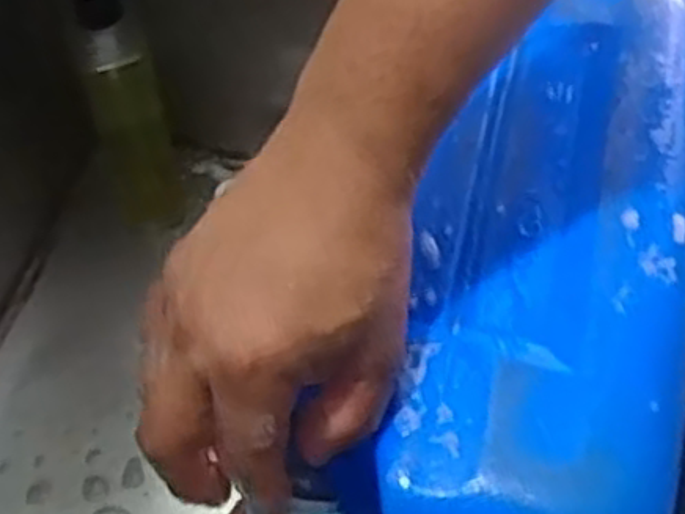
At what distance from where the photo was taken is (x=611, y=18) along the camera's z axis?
1.591ft

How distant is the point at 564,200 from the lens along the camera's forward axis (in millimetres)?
424

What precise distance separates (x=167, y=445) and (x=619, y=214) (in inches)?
8.01

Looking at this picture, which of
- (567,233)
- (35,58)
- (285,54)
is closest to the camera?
(567,233)

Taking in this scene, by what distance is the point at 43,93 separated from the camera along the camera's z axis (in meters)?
0.852

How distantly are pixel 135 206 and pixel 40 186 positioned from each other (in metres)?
0.087

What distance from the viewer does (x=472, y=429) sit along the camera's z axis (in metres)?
0.365

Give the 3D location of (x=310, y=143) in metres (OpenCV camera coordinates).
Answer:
(-0.011, -0.038, 0.343)

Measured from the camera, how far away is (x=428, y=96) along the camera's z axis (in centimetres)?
33.1

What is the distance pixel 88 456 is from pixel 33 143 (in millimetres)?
273

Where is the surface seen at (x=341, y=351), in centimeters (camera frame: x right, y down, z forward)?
(0.0, 3.1, 33.8)

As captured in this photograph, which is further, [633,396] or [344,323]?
[633,396]

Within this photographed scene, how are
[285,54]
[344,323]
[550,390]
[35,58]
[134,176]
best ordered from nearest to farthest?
[344,323], [550,390], [35,58], [134,176], [285,54]

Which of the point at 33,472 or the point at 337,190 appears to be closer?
the point at 337,190

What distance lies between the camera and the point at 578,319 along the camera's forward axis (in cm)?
39.0

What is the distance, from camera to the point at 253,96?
104.4 cm

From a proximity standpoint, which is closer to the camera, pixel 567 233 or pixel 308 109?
pixel 308 109

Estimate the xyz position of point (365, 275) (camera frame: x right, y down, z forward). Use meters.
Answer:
(0.008, 0.006, 0.337)

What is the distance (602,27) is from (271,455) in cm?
26.8

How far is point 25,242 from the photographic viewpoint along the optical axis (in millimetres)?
927

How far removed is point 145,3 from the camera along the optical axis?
2.635ft

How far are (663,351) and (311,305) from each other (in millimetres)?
147

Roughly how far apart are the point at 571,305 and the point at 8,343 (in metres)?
0.633
